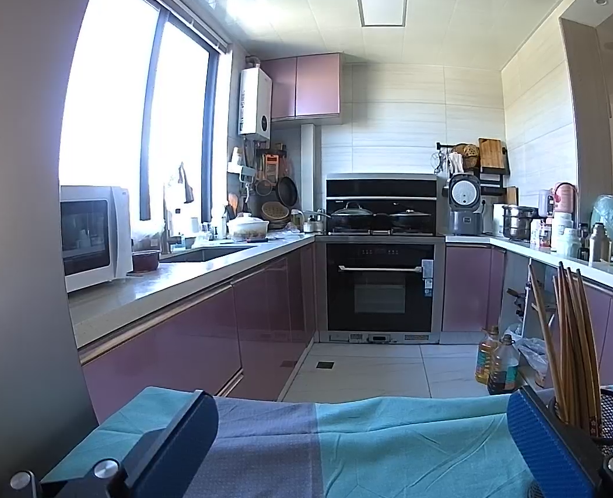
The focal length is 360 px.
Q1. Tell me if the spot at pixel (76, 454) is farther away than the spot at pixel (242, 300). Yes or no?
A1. no

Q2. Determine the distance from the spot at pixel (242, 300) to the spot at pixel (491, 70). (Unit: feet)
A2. approx. 9.5 ft

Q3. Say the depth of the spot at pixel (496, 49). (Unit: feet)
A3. approx. 7.2 ft

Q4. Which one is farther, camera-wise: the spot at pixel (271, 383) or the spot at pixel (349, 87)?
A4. the spot at pixel (349, 87)

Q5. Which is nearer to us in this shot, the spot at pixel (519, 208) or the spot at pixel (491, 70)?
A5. the spot at pixel (519, 208)

